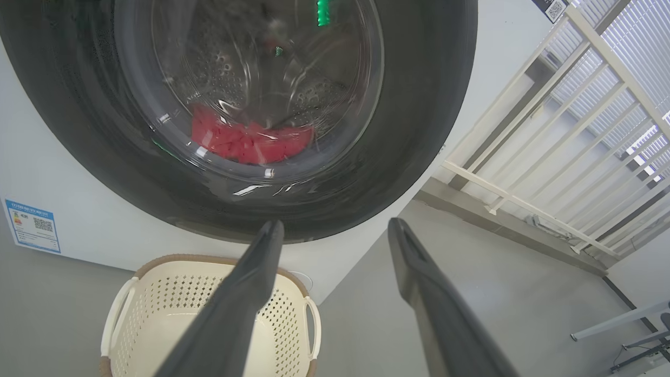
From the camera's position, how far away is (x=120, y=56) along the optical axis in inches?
12.08

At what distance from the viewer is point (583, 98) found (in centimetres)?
141.4

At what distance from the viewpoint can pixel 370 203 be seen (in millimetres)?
392

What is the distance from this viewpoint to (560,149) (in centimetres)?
159.5

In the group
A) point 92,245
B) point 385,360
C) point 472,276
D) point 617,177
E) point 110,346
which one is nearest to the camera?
point 110,346

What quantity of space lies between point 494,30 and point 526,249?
2009 mm

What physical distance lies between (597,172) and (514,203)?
23.07 inches

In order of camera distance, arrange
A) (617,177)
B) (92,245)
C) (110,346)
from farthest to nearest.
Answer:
(617,177)
(92,245)
(110,346)

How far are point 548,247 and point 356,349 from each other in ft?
6.512

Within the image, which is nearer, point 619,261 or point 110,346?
point 110,346

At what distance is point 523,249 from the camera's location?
178.8 cm

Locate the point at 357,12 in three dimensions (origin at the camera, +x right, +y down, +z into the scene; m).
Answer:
(0.026, -0.206, 0.312)

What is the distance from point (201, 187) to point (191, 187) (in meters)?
0.013

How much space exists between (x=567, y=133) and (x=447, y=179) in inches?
28.78

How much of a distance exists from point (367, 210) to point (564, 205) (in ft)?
7.320

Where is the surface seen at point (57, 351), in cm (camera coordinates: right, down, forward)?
(-44.0, 25.8, 37.4)

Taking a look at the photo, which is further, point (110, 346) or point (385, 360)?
point (385, 360)

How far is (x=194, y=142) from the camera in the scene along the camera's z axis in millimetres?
389

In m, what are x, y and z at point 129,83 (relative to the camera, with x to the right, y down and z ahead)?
(-0.255, -0.131, 0.323)

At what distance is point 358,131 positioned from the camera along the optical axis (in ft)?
1.211

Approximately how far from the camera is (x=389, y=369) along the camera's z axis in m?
0.625

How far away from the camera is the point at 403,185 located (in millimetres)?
376

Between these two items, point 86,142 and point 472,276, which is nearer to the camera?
point 86,142
